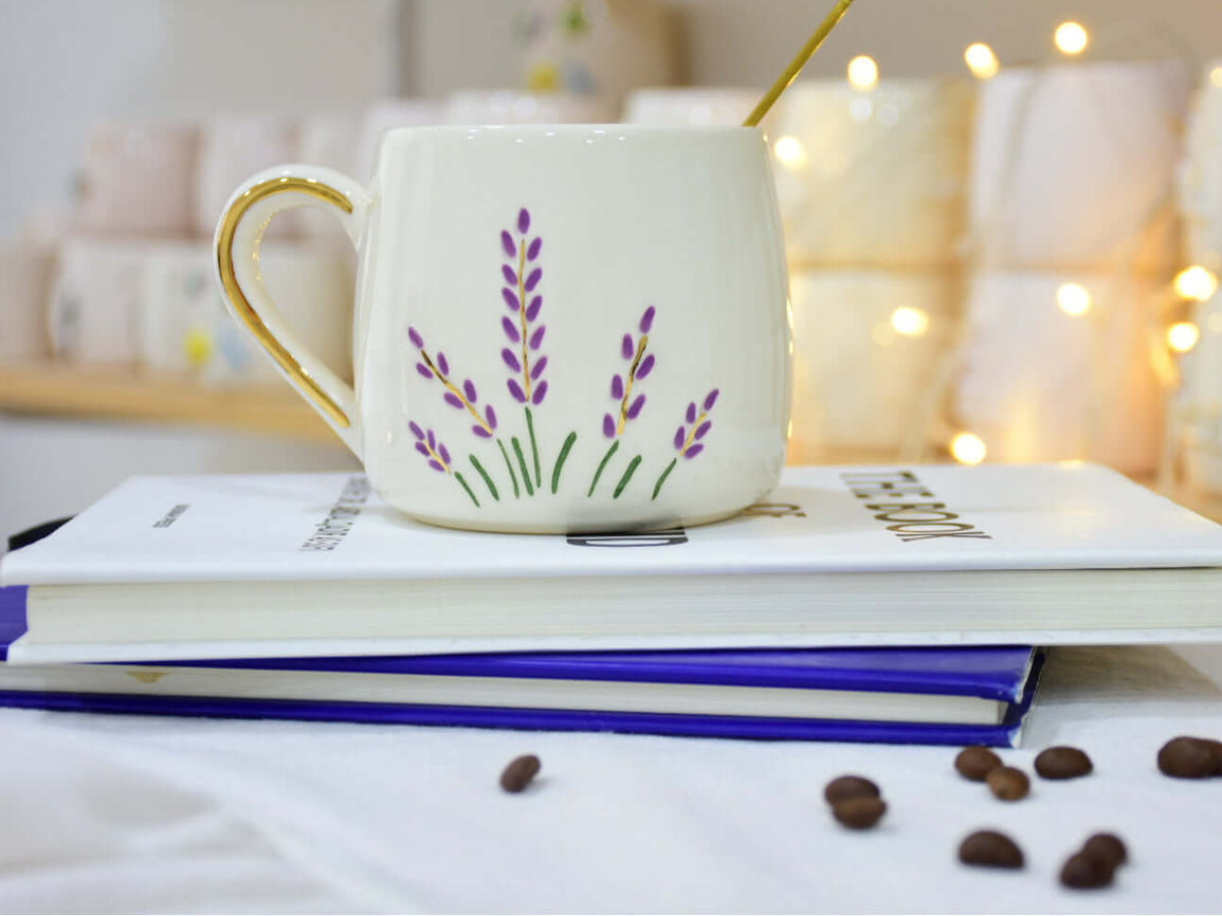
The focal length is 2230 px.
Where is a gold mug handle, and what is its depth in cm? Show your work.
Location: (256, 294)
Edge pixels: (274, 168), (357, 456)
Size in pixels = √((357 - 274)² + (456 - 168)²) = 300 px
True size ≈ 6.7 cm
Depth = focal length · true size / size in pixels = 2230 · 6.7 / 300 = 49.8 cm
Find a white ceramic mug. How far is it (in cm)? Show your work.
Location: (548, 323)
Edge pixels: (222, 272), (786, 360)
Size in pixels = √((786 - 222)² + (360 - 272)²) = 571 px
True size ≈ 12.0 cm
Depth = focal length · true size / size in pixels = 2230 · 12.0 / 571 = 46.9 cm
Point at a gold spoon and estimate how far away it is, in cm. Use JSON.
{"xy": [799, 61], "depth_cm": 49.5}
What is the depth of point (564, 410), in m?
0.463
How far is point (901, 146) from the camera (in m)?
0.865
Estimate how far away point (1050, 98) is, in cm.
81.8
